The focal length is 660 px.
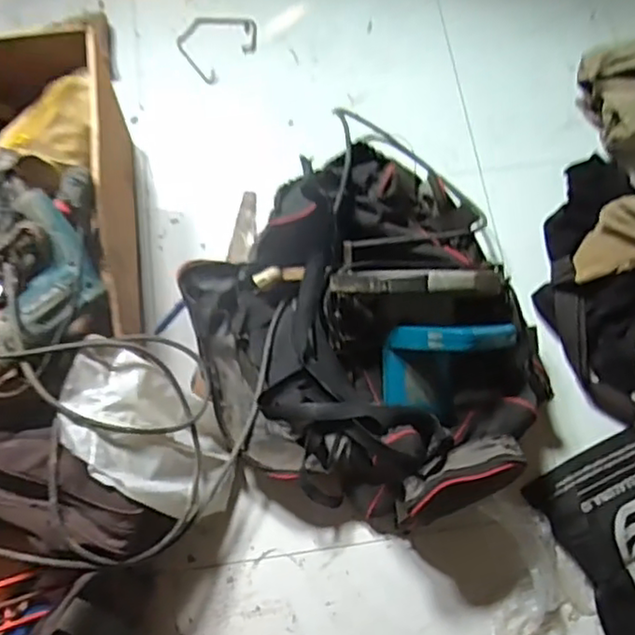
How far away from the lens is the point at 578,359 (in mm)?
1053

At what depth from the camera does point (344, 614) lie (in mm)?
950

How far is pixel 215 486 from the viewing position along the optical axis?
0.93 meters

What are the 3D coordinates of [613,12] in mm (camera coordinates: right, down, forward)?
(563, -581, 1262)

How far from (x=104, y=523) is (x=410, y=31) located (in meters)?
1.01

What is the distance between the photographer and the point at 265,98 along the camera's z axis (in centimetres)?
121.7

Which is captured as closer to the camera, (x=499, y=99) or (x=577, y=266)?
(x=577, y=266)

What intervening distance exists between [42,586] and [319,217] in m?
0.64

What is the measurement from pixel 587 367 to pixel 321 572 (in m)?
0.53

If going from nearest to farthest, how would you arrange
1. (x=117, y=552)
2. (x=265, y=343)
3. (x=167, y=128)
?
1. (x=117, y=552)
2. (x=265, y=343)
3. (x=167, y=128)

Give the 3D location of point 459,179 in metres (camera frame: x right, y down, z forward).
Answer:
(0.249, -0.241, 1.161)

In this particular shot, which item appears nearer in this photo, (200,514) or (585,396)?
(200,514)

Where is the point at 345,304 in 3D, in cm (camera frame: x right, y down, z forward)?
(4.2, -1.9, 98.8)

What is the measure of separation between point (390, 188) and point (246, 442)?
0.43m

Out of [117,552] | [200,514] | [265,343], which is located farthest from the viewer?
[265,343]

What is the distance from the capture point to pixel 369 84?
3.978ft

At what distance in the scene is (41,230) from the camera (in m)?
0.85

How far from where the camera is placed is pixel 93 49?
94.7 centimetres

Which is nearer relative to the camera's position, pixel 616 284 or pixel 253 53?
pixel 616 284

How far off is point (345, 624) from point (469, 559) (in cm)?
20.0

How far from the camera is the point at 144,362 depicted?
0.90 metres

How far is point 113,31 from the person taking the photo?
123.7cm

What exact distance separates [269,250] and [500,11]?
2.313 feet
